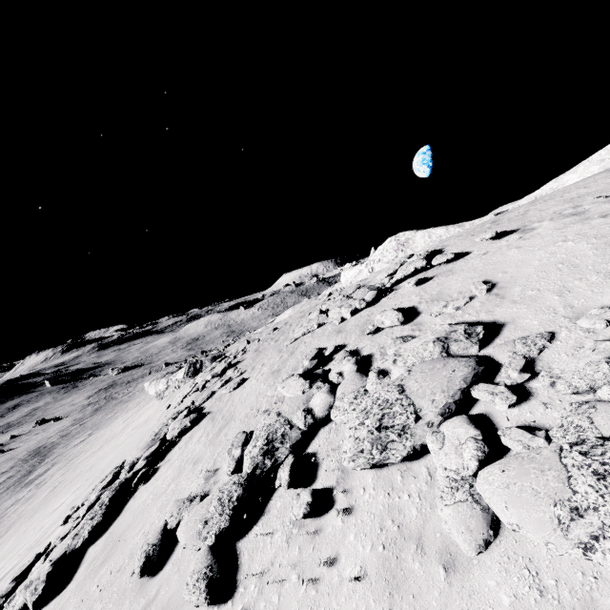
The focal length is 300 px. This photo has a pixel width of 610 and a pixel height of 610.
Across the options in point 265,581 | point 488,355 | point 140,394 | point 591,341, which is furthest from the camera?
point 140,394

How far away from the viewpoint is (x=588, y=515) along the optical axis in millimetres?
3146

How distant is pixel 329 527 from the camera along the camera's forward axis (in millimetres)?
5078

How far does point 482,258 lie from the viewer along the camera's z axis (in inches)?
378

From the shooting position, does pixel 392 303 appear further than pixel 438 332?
Yes

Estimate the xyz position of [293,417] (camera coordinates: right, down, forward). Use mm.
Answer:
(-299, 2834, 7652)

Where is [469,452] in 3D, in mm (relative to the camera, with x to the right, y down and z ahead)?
(2358, 2112, 4375)

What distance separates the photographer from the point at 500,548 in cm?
354

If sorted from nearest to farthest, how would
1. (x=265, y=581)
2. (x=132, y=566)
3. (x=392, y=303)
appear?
1. (x=265, y=581)
2. (x=132, y=566)
3. (x=392, y=303)

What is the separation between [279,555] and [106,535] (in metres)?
7.45

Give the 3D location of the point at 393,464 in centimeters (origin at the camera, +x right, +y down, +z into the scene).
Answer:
(152, 275, 525)

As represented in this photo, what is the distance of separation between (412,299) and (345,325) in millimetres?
2972

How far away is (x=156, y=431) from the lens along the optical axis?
560 inches

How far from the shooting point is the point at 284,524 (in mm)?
5730

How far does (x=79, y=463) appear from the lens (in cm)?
2708

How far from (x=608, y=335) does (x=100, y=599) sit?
11351 millimetres

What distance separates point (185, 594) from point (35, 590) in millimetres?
6414

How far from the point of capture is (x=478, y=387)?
520 cm

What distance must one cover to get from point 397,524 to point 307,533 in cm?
173

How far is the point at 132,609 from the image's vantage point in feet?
20.1

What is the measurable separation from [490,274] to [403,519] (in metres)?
6.50

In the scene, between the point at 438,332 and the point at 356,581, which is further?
the point at 438,332

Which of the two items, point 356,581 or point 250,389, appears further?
point 250,389
